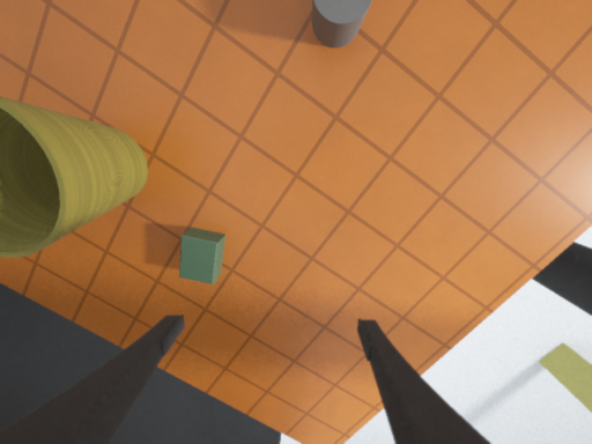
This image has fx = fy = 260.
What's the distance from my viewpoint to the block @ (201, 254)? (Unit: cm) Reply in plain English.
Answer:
Relative to the camera, the block @ (201, 254) sits at a depth of 21.4 centimeters.
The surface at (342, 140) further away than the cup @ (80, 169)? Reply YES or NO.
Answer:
YES
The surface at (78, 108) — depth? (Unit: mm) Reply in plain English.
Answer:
In this image, the depth of the surface at (78, 108) is roughly 206 millimeters.
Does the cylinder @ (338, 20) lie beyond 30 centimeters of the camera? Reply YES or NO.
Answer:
NO
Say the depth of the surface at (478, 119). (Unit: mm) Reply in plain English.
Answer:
The surface at (478, 119) has a depth from the camera of 193 millimeters.
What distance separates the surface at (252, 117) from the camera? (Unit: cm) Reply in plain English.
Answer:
From the lens, the surface at (252, 117) is about 20.1 centimeters away.
